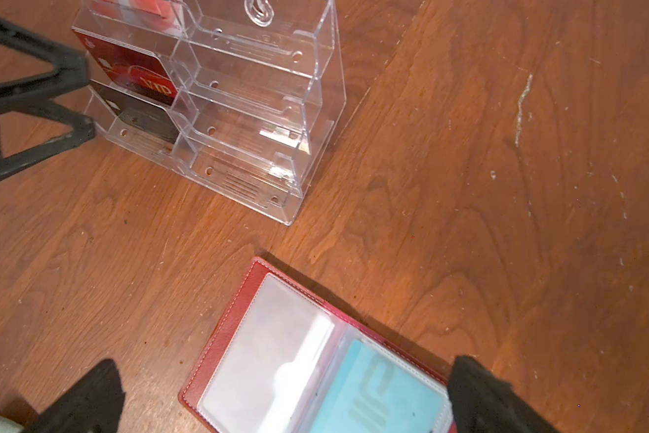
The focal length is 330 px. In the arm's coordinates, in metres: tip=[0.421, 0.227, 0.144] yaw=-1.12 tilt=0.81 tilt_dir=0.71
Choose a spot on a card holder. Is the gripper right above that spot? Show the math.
Card holder: at (325, 407)
Spot straight below the gripper: (330, 334)
Error right in the picture ≈ -0.005 m
Error up in the picture ≈ -0.038 m
Picture right, in the arm's axes = (cos(yaw), sin(yaw)) = (cos(-1.12), sin(-1.12)) = (0.436, -0.900)
Picture up, in the arm's axes = (-sin(yaw), cos(yaw)) = (0.900, 0.436)
Move = error right * picture right + error up * picture up = -0.005 * (0.436, -0.900) + (-0.038) * (0.900, 0.436) = (-0.036, -0.012) m
Target = tip + move = (0.421, 0.227) + (-0.036, -0.012) = (0.385, 0.215) m
Length of the move = sqrt((-0.036)^2 + (-0.012)^2) = 0.038 m
Lined up (within 0.02 m)? 0.038 >= 0.02, so no
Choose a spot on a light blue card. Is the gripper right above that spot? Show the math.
Light blue card: at (381, 417)
Spot straight below the gripper: (330, 334)
Error right in the picture ≈ 0.027 m
Error up in the picture ≈ -0.041 m
Picture right, in the arm's axes = (cos(yaw), sin(yaw)) = (cos(-1.12), sin(-1.12)) = (0.436, -0.900)
Picture up, in the arm's axes = (-sin(yaw), cos(yaw)) = (0.900, 0.436)
Move = error right * picture right + error up * picture up = 0.027 * (0.436, -0.900) + (-0.041) * (0.900, 0.436) = (-0.025, -0.042) m
Target = tip + move = (0.421, 0.227) + (-0.025, -0.042) = (0.396, 0.185) m
Length of the move = sqrt((-0.025)^2 + (-0.042)^2) = 0.049 m
Lined up (within 0.02 m)? 0.049 >= 0.02, so no
